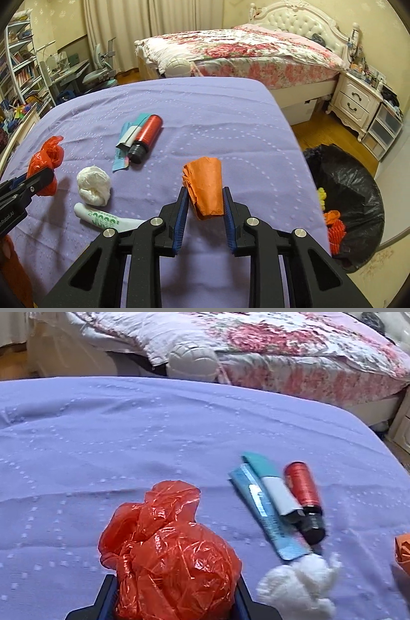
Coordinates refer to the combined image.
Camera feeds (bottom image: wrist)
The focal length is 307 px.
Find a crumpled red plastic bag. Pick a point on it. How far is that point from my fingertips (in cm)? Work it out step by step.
Where the fingertips would meet: at (171, 586), depth ~ 13.1 cm
Crumpled red plastic bag: at (172, 564), depth ~ 10.3 cm
Ahead = object depth - fingertip depth = 10.3 - 13.1 = -2.8 cm
Right of the fingertips ~ 0.0 cm
Down from the fingertips ~ -1.5 cm
Distance = sqrt(ahead**2 + right**2 + down**2) = sqrt((-2.8)**2 + 0.0**2 + (-1.5)**2) = 3.2 cm
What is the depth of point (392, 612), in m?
0.166
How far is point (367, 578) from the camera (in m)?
0.186
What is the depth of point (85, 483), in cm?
22.3
